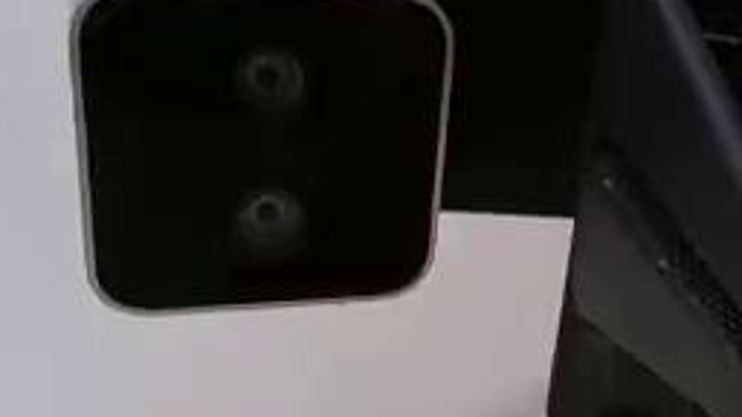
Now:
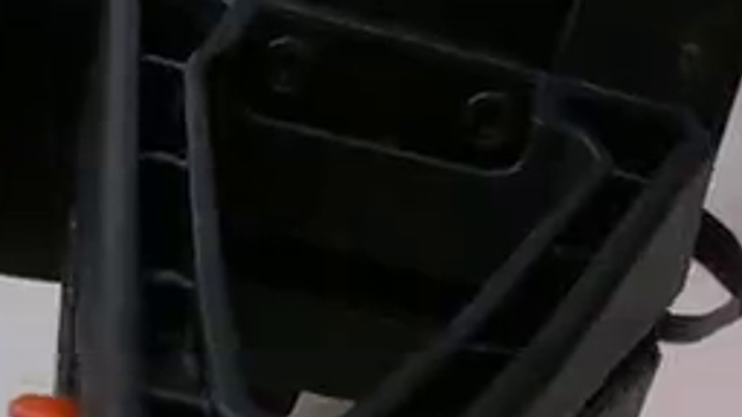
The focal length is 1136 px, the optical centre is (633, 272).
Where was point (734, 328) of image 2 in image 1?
out of view
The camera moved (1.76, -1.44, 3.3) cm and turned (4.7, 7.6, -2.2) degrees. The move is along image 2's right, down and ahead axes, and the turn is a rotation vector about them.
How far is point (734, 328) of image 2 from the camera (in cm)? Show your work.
In image 1: out of view, so can't triangulate
Depth by eye ≈ 81.2 cm
